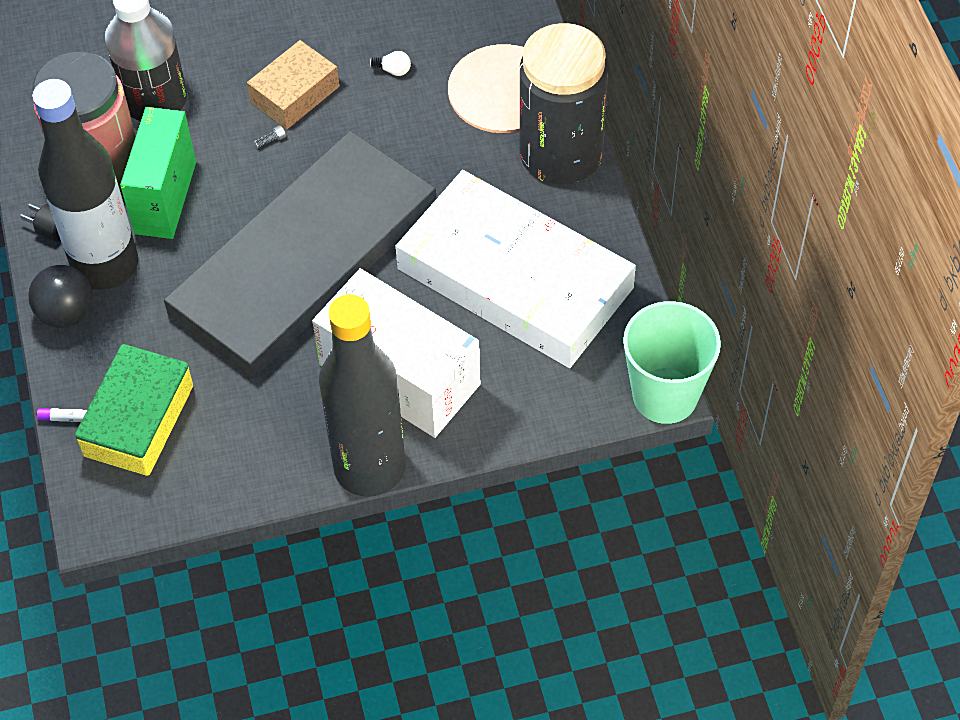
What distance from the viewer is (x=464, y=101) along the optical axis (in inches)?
71.56

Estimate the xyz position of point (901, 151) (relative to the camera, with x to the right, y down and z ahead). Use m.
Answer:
(0.359, -0.178, 1.666)

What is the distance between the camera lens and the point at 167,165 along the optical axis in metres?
1.696

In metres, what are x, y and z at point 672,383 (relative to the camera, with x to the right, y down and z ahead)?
(0.154, 0.019, 1.559)

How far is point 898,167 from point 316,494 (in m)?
0.572

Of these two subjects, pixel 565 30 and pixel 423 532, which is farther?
pixel 423 532

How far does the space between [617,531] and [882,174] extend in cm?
86.4

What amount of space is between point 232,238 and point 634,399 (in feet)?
1.252

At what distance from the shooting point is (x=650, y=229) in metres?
2.678

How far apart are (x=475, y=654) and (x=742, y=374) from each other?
47.2 centimetres

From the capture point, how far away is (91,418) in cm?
160.5

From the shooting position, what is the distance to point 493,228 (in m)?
1.700

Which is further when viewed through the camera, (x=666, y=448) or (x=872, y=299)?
(x=666, y=448)

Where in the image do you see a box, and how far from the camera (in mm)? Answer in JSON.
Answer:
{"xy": [415, 351], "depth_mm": 1594}

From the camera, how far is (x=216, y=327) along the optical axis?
1.665 meters

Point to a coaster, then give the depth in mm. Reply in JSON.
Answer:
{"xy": [488, 88], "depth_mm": 1825}

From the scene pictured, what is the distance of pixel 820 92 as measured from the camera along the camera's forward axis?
1841mm

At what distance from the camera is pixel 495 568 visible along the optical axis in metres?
2.455

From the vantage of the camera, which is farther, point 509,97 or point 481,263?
point 509,97
